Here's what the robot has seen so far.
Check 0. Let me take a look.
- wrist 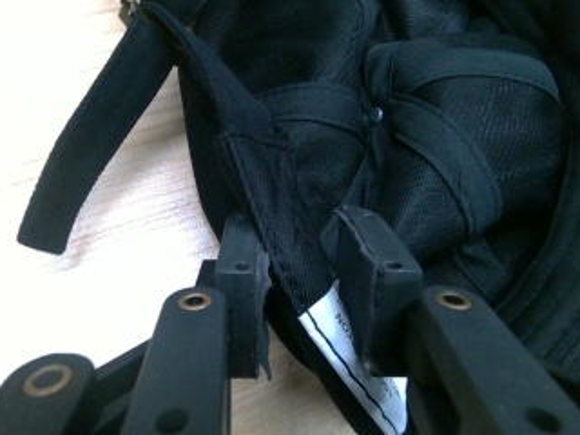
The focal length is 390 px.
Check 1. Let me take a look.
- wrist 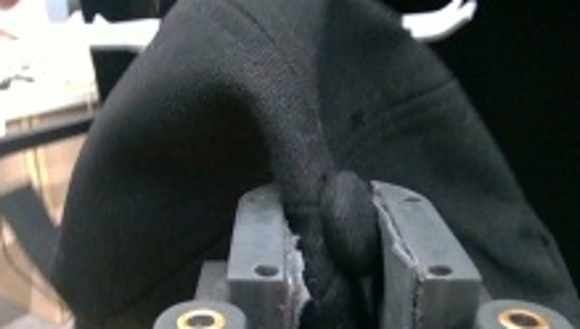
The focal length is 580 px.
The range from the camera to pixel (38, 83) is 165.4 centimetres.
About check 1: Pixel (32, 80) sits 169.0 centimetres from the camera.
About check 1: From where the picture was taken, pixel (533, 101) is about 113.3 centimetres away.
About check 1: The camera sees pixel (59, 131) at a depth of 136.8 centimetres.
